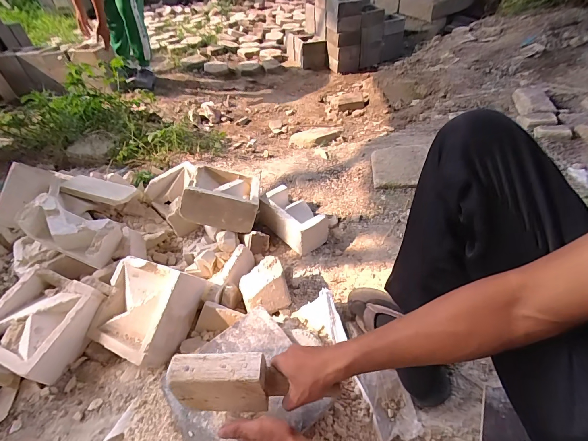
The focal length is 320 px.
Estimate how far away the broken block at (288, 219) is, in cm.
94.7
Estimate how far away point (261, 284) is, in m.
0.728
